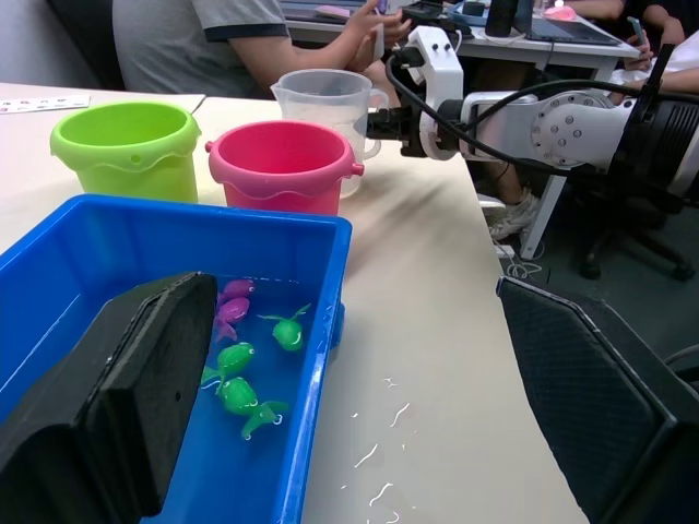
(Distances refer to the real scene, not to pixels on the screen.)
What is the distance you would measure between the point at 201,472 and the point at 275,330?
3.73 inches

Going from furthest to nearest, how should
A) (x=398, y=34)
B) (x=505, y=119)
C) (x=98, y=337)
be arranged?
(x=398, y=34) → (x=505, y=119) → (x=98, y=337)

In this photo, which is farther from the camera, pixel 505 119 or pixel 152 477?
pixel 505 119

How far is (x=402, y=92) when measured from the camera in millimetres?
403

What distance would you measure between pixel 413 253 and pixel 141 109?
291 mm

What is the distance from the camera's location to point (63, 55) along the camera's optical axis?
84.6cm

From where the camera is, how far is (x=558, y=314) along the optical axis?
3.02 inches

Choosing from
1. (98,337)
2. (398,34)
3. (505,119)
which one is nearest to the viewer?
(98,337)

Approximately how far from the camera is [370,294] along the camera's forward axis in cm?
35.0

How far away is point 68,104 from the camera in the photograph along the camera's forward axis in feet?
2.185

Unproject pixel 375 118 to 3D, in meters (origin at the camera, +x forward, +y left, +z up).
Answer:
(0.443, -0.031, 0.147)

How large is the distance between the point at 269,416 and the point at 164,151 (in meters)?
0.225

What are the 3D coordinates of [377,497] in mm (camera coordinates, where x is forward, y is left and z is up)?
(227, -17, -126)

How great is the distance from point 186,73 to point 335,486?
0.898 meters

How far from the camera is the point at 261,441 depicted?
0.767 ft

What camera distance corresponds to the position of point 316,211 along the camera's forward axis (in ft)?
1.072

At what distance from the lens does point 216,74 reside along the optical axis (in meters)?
0.898

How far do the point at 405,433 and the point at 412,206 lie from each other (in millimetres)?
268

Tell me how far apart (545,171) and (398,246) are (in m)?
0.142

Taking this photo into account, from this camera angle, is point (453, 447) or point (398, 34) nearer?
point (453, 447)

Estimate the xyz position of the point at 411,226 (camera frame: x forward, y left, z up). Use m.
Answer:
(0.436, -0.067, 0.035)

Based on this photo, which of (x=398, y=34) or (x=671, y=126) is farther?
(x=398, y=34)

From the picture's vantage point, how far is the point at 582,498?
0.070 metres
